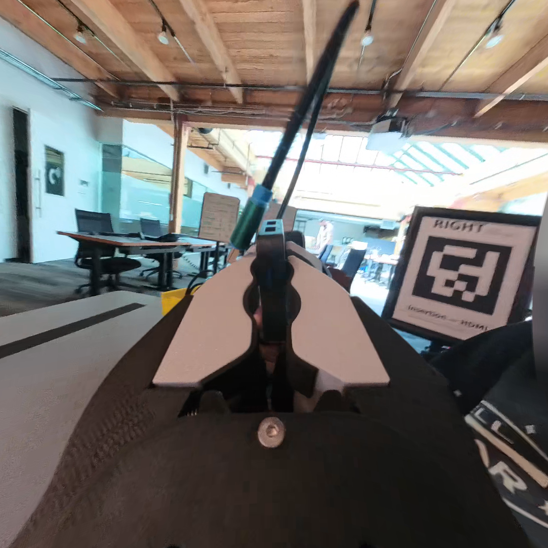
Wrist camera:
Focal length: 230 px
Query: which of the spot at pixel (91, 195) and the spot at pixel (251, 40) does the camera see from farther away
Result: The spot at pixel (91, 195)
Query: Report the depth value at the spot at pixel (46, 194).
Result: Approximately 3.99 metres
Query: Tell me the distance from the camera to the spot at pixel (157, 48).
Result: Approximately 3.40 metres
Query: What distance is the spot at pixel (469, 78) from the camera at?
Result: Approximately 3.10 metres
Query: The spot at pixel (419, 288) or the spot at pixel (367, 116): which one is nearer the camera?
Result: The spot at pixel (419, 288)
